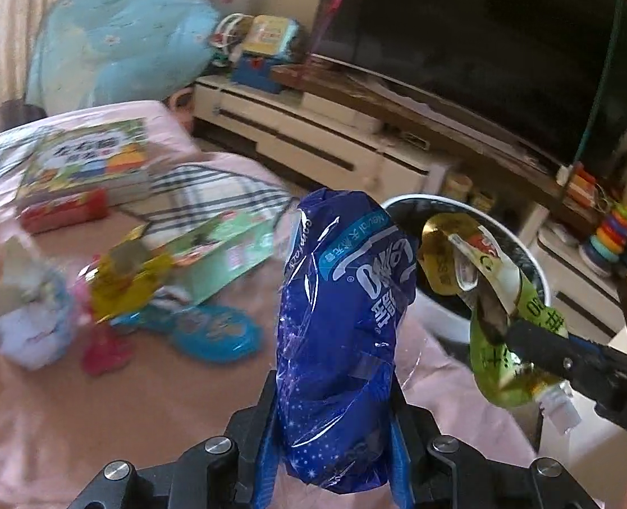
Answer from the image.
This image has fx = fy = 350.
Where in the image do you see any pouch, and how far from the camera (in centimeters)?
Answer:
column 490, row 370, 15.5 centimetres
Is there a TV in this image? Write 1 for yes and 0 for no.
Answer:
1
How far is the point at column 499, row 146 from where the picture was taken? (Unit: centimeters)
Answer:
101.8 centimetres
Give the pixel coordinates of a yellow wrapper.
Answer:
column 130, row 278
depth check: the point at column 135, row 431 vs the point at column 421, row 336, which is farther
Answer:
the point at column 421, row 336
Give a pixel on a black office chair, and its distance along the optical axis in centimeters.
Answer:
no black office chair visible
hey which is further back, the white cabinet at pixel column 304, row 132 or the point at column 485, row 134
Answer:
the white cabinet at pixel column 304, row 132
